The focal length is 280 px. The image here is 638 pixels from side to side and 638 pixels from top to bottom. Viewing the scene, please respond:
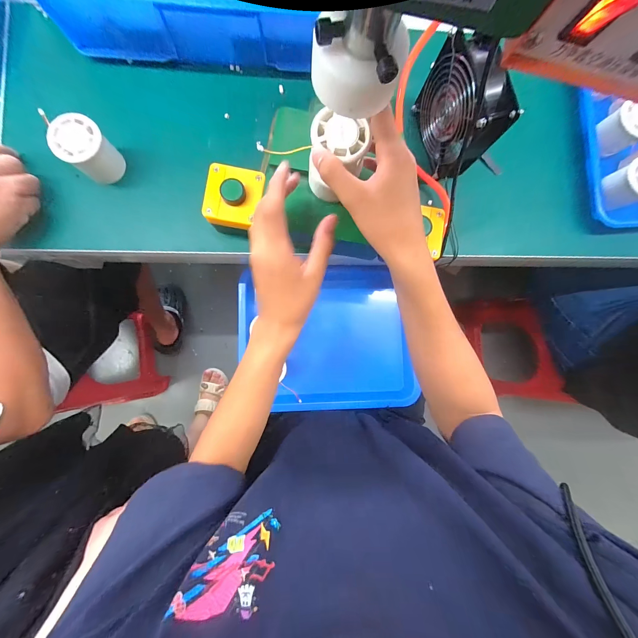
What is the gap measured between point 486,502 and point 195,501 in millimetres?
284

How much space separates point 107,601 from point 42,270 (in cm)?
53.7

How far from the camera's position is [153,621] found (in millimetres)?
187

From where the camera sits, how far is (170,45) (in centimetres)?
37.1

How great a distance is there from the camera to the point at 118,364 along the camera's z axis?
3.397 ft

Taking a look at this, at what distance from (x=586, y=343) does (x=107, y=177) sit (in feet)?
3.038

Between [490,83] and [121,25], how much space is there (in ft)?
1.483

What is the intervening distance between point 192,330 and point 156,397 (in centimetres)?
30.6

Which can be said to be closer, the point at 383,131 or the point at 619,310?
the point at 383,131

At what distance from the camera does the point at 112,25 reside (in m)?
0.348

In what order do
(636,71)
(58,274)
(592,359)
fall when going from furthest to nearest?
(592,359)
(58,274)
(636,71)

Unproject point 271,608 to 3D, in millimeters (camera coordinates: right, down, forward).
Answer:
(-34, 208, 201)

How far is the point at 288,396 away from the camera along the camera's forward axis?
49.1 cm

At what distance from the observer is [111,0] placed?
1.071 feet

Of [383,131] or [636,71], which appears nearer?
[636,71]

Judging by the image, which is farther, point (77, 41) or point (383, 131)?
point (77, 41)

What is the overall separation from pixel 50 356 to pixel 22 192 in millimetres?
339

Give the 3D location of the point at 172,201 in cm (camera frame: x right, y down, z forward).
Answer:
(-33.7, -27.0, 63.9)

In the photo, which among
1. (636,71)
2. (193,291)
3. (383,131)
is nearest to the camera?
(636,71)

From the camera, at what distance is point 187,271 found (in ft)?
3.319

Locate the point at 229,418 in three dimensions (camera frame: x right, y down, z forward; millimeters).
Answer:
(-111, 123, 346)

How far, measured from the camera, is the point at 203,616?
194 mm

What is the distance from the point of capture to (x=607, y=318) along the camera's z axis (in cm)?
56.2
